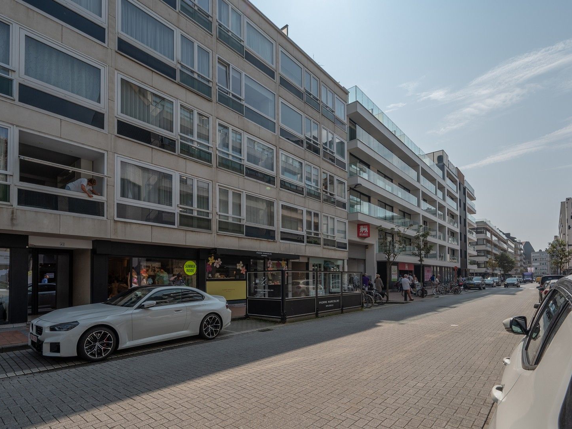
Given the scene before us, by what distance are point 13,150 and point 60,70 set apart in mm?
3022

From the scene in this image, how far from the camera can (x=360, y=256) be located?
3351cm

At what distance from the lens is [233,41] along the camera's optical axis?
19.7 meters

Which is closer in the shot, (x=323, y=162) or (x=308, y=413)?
(x=308, y=413)

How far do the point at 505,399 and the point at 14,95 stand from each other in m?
13.4

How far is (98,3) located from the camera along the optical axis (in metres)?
13.9

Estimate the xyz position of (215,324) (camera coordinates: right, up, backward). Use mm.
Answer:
(-1810, -2824, -10531)

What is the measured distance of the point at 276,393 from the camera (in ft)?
18.5

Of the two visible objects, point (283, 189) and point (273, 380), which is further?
point (283, 189)

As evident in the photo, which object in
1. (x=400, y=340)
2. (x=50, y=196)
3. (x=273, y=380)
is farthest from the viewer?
(x=50, y=196)

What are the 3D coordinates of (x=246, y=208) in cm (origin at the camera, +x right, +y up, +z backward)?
(-191, 27, -1961)

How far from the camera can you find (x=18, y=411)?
514 cm

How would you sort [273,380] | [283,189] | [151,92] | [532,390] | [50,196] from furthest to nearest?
[283,189] > [151,92] > [50,196] > [273,380] > [532,390]

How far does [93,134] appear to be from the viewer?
13350mm

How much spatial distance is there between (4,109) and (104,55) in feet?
13.0

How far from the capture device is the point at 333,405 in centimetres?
514

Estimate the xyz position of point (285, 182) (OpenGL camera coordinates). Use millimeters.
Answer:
(-29, 1775, -22736)

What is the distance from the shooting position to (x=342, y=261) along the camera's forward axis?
1131 inches

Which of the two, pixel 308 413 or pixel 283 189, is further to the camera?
pixel 283 189

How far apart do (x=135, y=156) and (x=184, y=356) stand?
28.8ft

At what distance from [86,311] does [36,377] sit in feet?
5.90

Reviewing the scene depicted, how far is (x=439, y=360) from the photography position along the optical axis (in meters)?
7.69

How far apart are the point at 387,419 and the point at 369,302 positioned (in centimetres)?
1634
